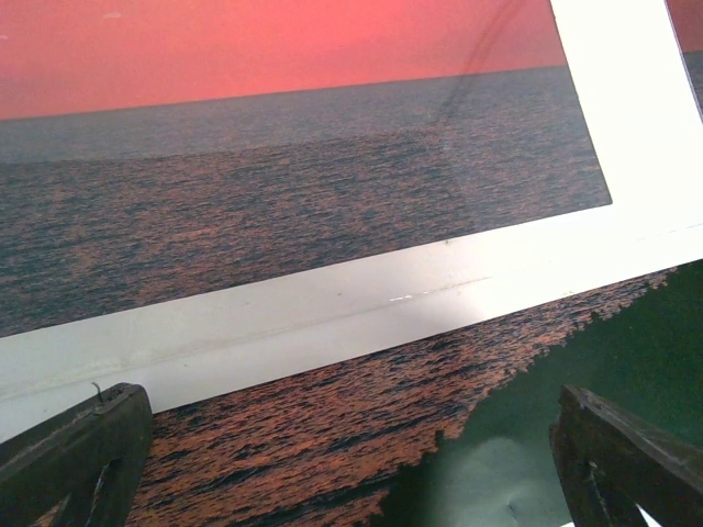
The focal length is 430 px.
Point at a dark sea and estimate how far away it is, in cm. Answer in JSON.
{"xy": [137, 208], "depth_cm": 11.0}
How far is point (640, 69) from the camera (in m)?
0.158
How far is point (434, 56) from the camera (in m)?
0.138
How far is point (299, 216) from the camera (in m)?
0.119
